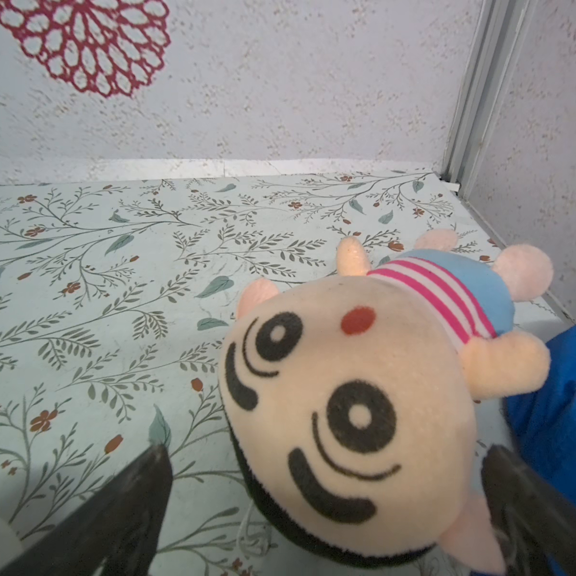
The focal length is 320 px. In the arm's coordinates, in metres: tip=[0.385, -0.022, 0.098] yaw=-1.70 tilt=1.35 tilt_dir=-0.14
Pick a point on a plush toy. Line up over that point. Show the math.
Plush toy: at (319, 389)
Going straight down, the gripper lands at: (329, 480)
Error right in the picture ≈ -0.003 m
Error up in the picture ≈ 0.023 m
Picture right, in the arm's axes = (cos(yaw), sin(yaw)) = (cos(-1.70), sin(-1.70)) = (-0.129, -0.992)
Picture up, in the arm's axes = (-sin(yaw), cos(yaw)) = (0.992, -0.129)
Move = error right * picture right + error up * picture up = -0.003 * (-0.129, -0.992) + 0.023 * (0.992, -0.129) = (0.023, 0.000) m
New position = tip + move = (0.385, -0.022) + (0.023, 0.000) = (0.408, -0.022) m
Length of the move = sqrt(0.023^2 + 0.000^2) = 0.023 m
Lined up already (within 0.02 m)? 0.023 >= 0.02, so no
